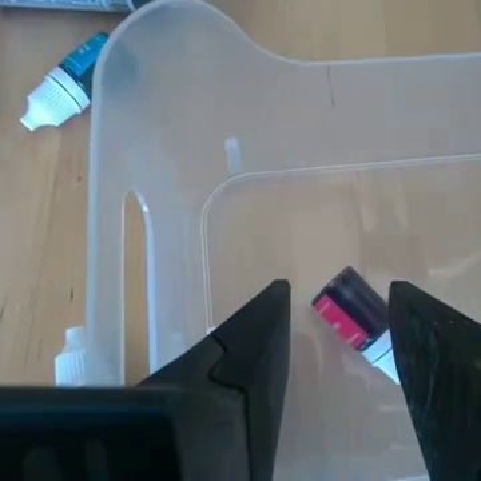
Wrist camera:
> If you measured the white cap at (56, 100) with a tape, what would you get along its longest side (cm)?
~2.6 cm
